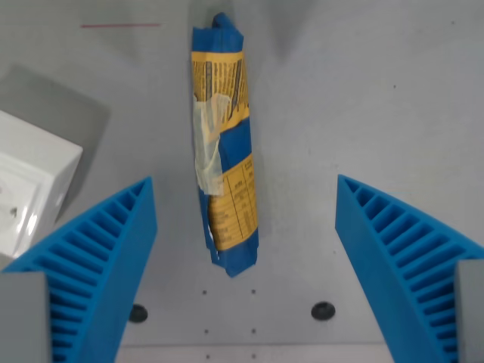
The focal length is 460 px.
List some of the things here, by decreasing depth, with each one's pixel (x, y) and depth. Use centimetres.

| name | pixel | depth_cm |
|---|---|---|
| blue and yellow package | [229, 213] | 27.5 |
| white box | [38, 167] | 25.1 |

